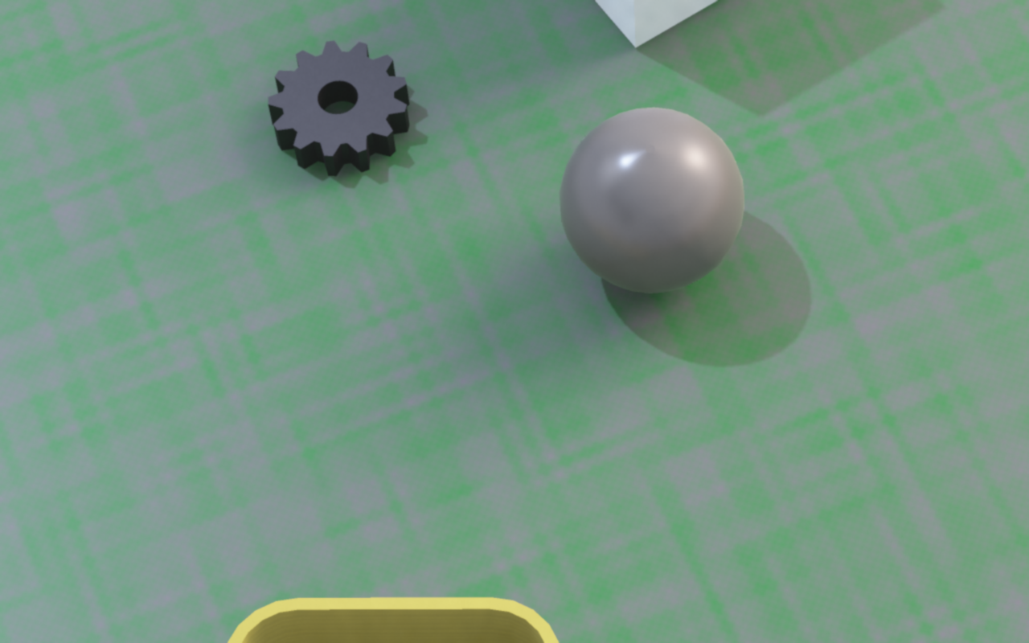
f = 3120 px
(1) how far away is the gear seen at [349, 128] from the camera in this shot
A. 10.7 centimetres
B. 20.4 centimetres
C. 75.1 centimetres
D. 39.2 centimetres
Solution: C
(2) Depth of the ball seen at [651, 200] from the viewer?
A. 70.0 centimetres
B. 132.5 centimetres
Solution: A
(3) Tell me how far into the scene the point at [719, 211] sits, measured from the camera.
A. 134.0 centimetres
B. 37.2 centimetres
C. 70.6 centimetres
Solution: C
